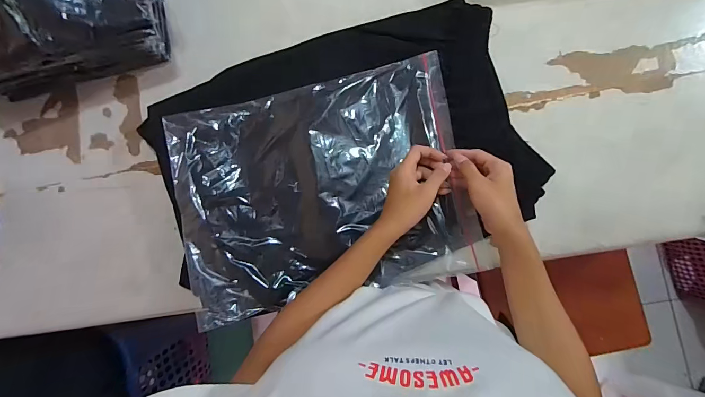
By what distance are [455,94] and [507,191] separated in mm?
155

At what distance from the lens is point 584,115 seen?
46.2cm

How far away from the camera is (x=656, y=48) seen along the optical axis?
46.9 cm

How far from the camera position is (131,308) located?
0.520 meters

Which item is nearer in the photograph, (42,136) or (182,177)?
(182,177)

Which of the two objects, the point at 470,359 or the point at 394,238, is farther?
the point at 394,238

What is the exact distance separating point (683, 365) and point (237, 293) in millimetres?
1524

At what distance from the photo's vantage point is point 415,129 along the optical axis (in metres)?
0.450

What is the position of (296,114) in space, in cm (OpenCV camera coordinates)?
(-7.8, -11.5, 46.9)

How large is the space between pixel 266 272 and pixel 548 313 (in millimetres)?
337

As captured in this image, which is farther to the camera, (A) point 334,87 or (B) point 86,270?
(B) point 86,270

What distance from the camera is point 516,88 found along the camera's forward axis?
0.482 m

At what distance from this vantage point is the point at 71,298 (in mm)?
525

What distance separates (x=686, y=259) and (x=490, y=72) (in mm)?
1125

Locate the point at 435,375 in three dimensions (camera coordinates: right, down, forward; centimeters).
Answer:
(5.5, 11.7, 22.5)

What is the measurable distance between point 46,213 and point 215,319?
34.5 cm

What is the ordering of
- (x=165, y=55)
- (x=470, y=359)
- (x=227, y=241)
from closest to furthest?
(x=470, y=359), (x=227, y=241), (x=165, y=55)

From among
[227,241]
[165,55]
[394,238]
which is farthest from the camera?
[165,55]

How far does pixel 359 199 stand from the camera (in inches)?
17.78

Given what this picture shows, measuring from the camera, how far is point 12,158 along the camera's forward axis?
54.3 cm

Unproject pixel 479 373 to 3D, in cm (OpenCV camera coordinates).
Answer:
(8.4, 11.5, 22.4)

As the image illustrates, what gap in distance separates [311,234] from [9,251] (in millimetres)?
503

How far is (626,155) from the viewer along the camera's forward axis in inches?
18.24
